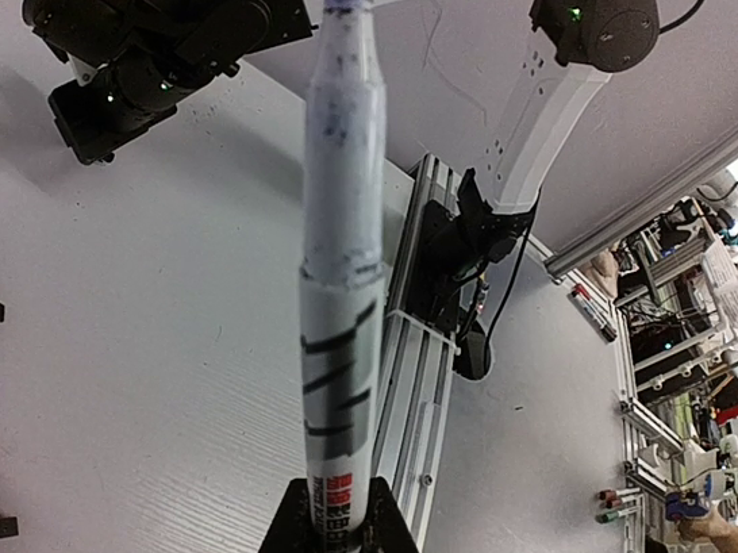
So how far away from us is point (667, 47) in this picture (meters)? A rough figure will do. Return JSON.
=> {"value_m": 0.48}
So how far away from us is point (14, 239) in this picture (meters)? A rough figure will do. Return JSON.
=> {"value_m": 0.30}
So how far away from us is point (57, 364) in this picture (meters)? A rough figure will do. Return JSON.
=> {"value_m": 0.28}
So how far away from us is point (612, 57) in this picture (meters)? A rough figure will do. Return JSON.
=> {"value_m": 0.28}
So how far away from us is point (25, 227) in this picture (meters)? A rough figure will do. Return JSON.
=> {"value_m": 0.31}
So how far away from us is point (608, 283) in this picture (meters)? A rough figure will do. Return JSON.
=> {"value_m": 1.32}
